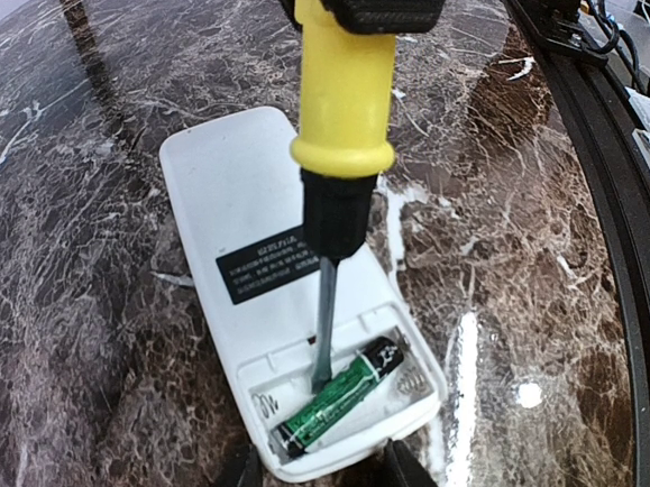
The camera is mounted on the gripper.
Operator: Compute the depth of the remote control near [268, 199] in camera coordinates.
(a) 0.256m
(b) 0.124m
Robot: b
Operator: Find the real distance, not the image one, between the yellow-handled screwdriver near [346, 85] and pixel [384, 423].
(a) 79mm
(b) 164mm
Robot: a
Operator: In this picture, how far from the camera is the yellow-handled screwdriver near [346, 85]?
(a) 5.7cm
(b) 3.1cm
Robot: a
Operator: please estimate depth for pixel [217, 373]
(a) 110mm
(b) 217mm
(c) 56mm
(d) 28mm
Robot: a
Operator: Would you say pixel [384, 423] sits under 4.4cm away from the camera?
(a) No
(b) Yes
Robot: a
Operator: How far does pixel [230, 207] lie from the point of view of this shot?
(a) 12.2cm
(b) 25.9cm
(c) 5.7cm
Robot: a
